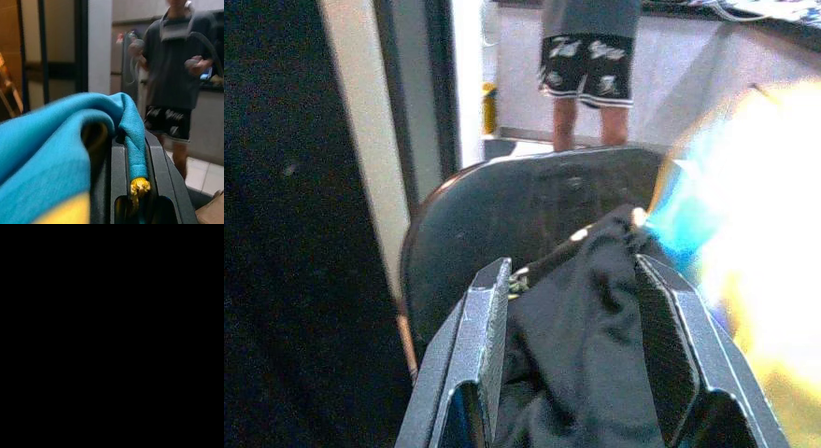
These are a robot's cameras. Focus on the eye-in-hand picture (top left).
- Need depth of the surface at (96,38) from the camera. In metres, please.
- 0.946 m
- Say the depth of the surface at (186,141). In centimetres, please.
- 105.5 cm
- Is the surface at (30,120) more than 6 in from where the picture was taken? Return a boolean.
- False
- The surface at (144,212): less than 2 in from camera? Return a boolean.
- False
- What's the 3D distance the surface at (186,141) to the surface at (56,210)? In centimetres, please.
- 109.3 cm
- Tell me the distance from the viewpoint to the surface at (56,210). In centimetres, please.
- 5.3 cm
